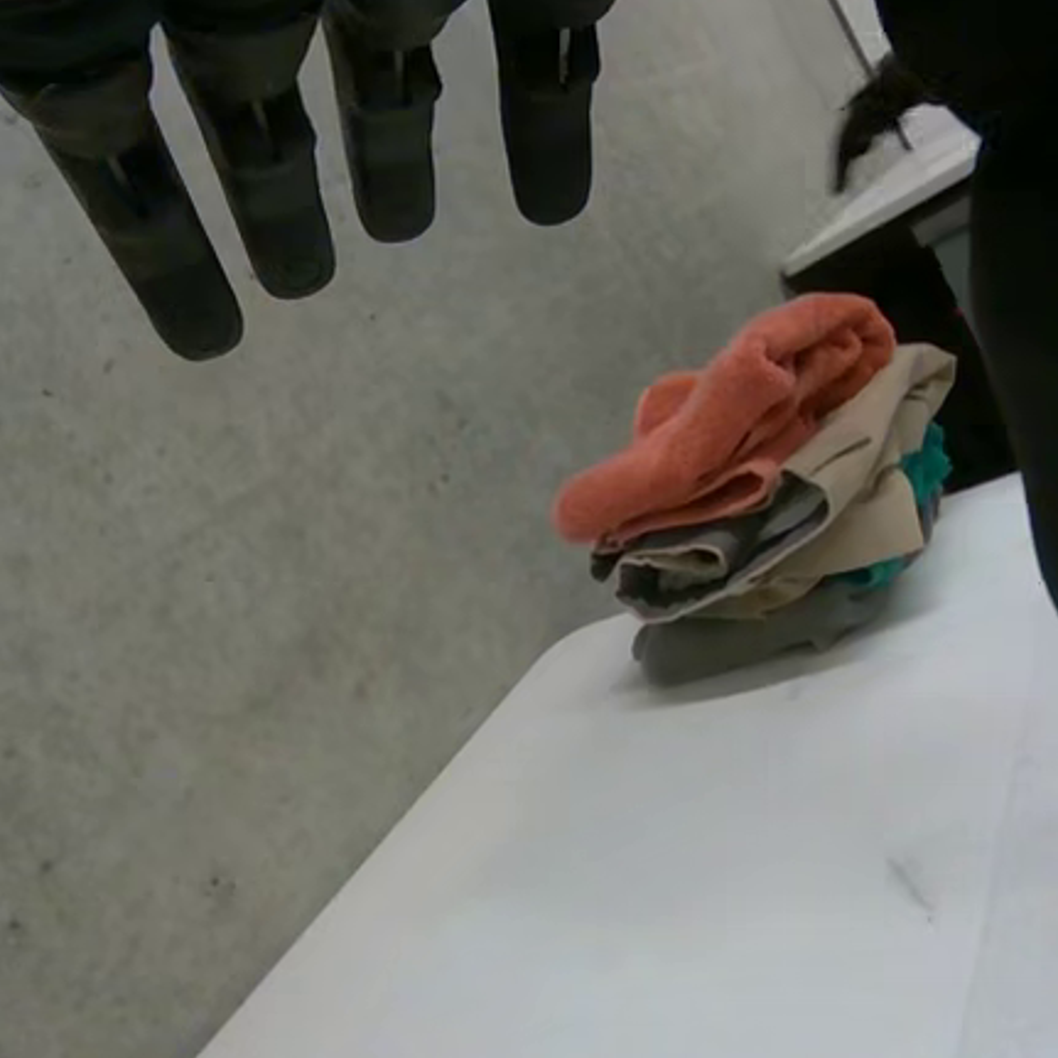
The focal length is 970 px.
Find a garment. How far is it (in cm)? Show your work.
Location: (720, 430)
Edge pixels: (620, 546), (837, 296)
Size in pixels = √((837 - 620)² + (546 - 296)²) = 331 px
Physical size ≈ 22.5 cm
Distance from the camera = focal length · physical size / size in pixels = 970 · 22.5 / 331 = 65.9 cm
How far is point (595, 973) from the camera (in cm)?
48.0
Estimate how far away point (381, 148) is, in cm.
15.3
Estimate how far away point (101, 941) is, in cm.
64.4
